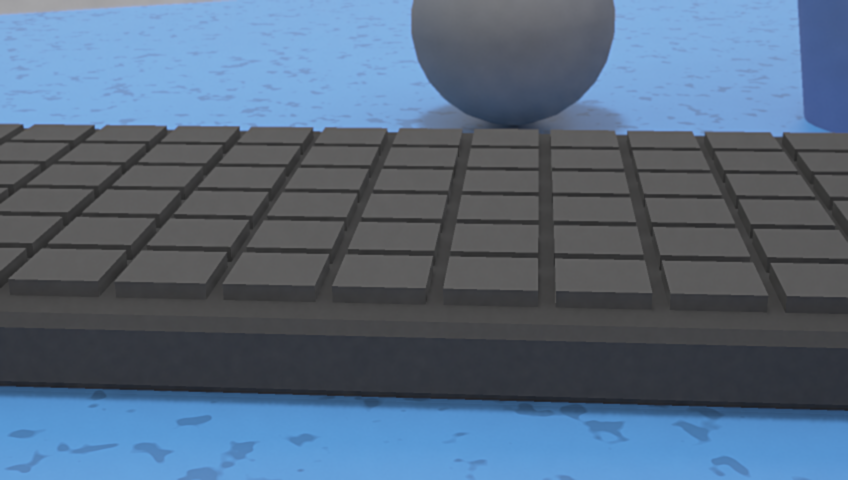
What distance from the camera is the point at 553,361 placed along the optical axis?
0.207m

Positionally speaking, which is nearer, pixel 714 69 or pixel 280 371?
pixel 280 371

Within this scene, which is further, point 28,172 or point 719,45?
point 719,45

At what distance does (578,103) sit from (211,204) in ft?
0.619

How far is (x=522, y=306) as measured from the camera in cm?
21.5

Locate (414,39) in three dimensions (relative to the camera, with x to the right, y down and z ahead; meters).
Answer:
(-0.003, -0.060, 0.380)

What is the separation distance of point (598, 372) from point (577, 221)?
49mm

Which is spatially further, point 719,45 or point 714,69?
point 719,45

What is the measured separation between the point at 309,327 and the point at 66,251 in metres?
0.055

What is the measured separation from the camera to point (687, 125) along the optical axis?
0.390 meters

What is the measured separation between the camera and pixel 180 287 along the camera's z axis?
8.62 inches

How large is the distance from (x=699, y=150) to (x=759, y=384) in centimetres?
10.5

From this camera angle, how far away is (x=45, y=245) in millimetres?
246

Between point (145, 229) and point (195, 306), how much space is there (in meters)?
0.036

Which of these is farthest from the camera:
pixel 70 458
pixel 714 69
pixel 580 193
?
pixel 714 69

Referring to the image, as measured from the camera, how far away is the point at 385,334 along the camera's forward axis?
8.21 inches

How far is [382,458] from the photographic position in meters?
0.194

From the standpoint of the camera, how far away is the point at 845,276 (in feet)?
0.716

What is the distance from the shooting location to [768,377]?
20.5 cm

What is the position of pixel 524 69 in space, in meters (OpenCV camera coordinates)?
(0.029, -0.048, 0.361)

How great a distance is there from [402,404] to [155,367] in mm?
42

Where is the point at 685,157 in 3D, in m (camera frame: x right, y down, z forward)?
(0.060, -0.019, 0.292)

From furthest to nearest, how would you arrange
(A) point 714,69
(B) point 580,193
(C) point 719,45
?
(C) point 719,45
(A) point 714,69
(B) point 580,193
